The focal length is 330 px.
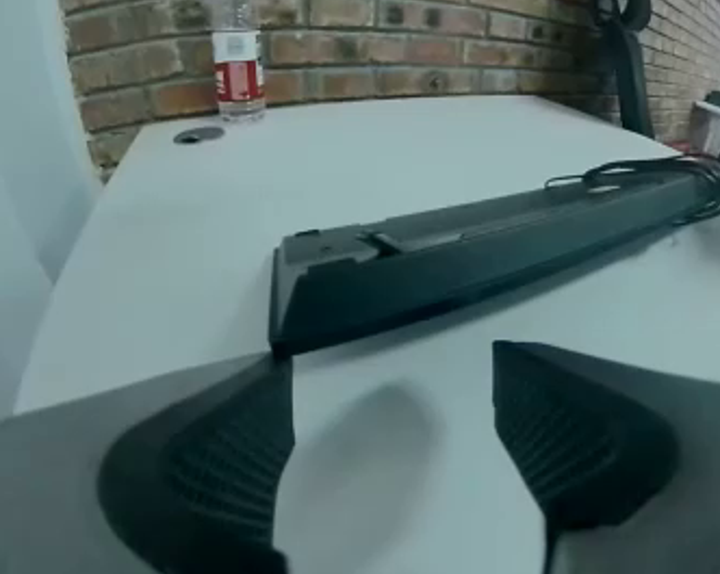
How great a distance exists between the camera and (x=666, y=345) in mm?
148

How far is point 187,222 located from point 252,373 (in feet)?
0.655

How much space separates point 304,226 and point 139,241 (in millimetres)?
122

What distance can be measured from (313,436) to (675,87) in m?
1.723

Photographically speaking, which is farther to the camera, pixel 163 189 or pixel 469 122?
pixel 469 122

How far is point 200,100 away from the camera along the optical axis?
409 mm

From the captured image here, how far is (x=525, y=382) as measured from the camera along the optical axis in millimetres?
81

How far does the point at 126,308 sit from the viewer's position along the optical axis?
17.4 cm

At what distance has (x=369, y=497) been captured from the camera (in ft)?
0.385

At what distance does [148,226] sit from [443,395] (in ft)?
0.769

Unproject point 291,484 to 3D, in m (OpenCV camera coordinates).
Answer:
(-0.025, 0.074, 0.120)

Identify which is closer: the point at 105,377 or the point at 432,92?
the point at 105,377

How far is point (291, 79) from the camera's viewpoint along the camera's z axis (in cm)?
43.2

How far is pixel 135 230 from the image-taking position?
8.87 inches

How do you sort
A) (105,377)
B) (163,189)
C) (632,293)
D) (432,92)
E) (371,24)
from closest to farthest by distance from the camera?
(105,377)
(632,293)
(163,189)
(371,24)
(432,92)

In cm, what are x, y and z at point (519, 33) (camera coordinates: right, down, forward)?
(33.2, -50.9, 49.5)

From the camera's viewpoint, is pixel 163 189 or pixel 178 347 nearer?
pixel 178 347

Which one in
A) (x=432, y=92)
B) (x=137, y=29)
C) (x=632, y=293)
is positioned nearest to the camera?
(x=632, y=293)

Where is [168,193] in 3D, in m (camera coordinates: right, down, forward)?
(-0.172, -0.075, 0.264)

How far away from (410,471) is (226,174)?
28.3cm

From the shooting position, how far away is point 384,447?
0.428 feet

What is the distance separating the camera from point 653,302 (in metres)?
0.171

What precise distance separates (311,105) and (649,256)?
0.490 metres
